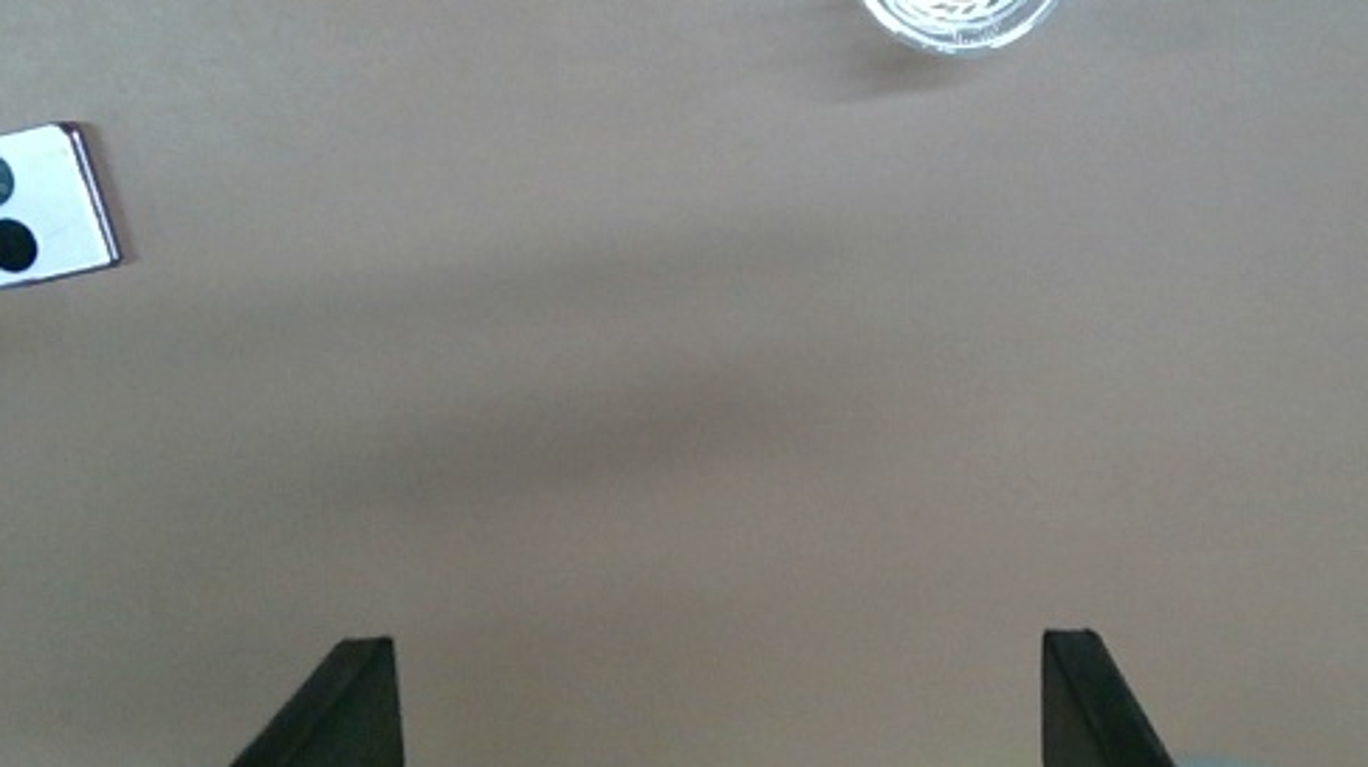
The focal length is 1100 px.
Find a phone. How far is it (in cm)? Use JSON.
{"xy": [32, 201], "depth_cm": 62.2}
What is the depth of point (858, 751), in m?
0.69
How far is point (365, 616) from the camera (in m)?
0.69
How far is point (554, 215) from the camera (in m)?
0.63
